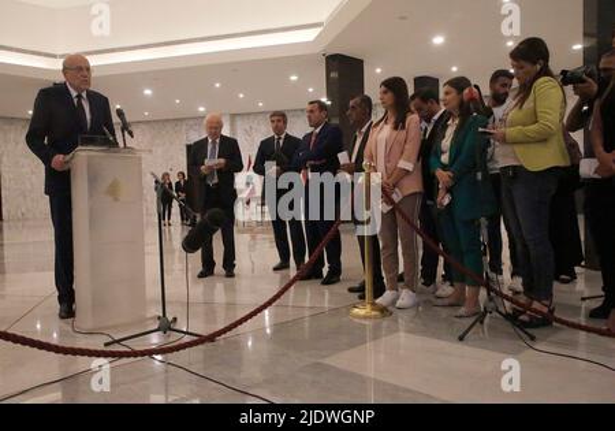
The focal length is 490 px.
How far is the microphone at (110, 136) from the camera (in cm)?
355.3
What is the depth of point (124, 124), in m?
3.027
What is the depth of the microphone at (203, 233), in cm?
291.0
